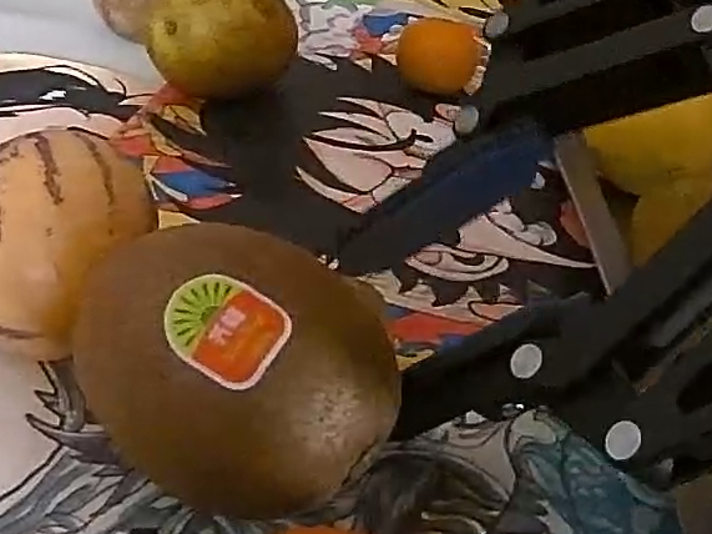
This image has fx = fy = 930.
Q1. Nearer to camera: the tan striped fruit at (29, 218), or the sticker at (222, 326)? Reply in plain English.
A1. In the depth comparison of the tan striped fruit at (29, 218) and the sticker at (222, 326), the closer one is the sticker.

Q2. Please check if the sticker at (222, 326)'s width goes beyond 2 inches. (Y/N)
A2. N

